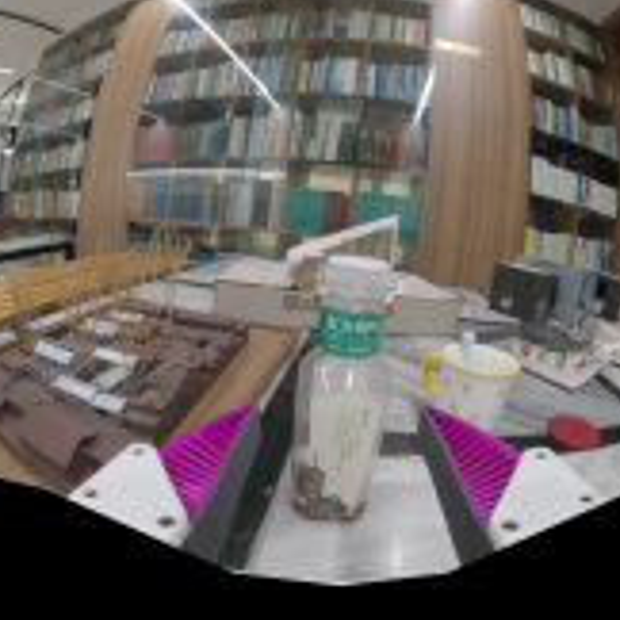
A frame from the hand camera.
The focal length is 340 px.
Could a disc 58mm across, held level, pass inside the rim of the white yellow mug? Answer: Yes
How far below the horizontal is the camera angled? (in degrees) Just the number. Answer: 16
